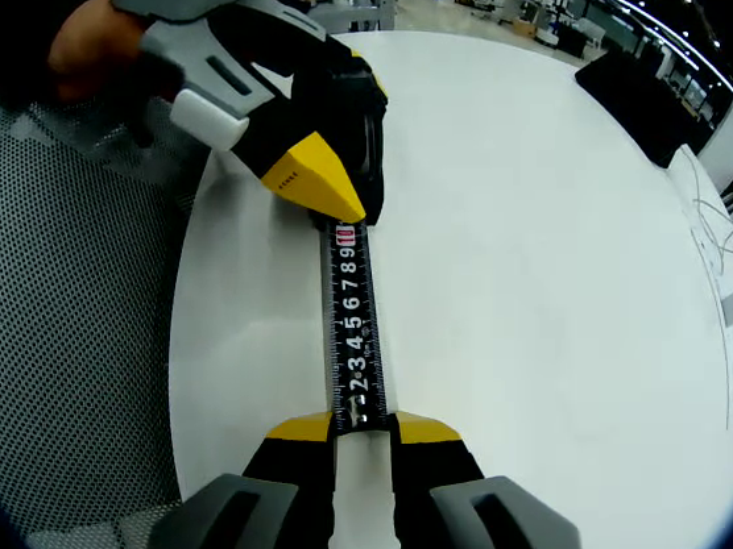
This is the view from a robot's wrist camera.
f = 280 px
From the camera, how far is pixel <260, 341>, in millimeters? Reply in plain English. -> The z-distance from the camera to pixel <260, 341> is 140mm.
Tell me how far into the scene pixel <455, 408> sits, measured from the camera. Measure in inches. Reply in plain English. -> The estimated depth of pixel <455, 408> from the camera is 4.9in.
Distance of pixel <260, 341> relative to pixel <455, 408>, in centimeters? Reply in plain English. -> As the crow flies, pixel <455, 408> to pixel <260, 341> is 10.7cm.
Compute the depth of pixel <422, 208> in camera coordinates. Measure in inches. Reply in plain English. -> From where the picture was taken, pixel <422, 208> is about 6.8in away.
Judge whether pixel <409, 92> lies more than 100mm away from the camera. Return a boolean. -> True
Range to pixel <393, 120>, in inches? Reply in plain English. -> The distance from the camera to pixel <393, 120> is 8.4in.
